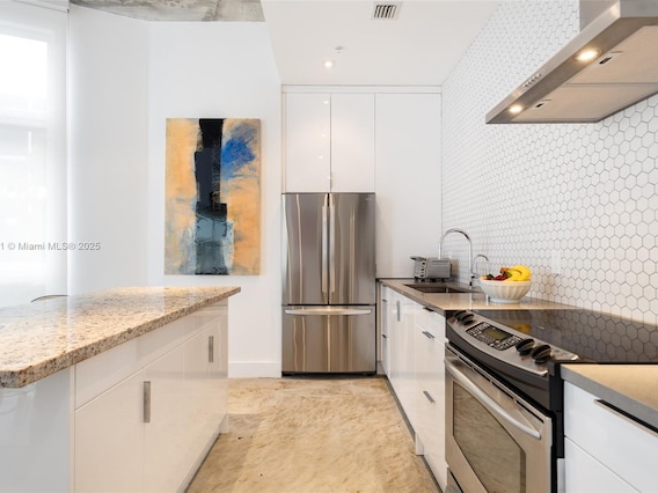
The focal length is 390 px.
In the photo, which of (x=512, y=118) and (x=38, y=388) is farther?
(x=512, y=118)

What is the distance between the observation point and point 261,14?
144 inches

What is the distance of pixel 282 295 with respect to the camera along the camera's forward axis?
3.63 m

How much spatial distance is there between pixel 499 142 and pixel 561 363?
6.26 ft

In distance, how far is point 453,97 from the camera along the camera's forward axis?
349cm

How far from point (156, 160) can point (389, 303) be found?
257 cm

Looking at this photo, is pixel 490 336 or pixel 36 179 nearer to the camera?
pixel 490 336

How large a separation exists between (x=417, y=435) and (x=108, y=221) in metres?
3.21

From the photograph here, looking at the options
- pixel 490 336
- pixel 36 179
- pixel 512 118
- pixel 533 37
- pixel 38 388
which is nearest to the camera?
pixel 38 388

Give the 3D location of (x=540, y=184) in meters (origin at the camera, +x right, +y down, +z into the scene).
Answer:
(1.10, -0.32, 2.06)

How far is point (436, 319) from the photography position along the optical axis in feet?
6.08

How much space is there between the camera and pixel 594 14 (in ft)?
4.27

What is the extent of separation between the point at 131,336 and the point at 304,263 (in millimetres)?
2452

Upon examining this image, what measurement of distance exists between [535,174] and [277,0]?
6.26ft

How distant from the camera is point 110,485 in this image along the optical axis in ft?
3.59

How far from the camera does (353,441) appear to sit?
2419 millimetres

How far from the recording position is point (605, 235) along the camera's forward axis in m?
1.61

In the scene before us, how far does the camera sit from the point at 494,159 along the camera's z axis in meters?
2.60

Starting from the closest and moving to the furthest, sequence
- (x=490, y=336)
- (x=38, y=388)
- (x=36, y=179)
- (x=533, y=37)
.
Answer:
(x=38, y=388) → (x=490, y=336) → (x=533, y=37) → (x=36, y=179)

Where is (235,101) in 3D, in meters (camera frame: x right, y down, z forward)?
(-0.90, -1.41, 3.78)

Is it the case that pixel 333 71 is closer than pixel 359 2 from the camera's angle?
No

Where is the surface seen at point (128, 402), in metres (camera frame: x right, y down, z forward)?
(-0.62, 0.48, 1.21)

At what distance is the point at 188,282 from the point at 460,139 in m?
2.77
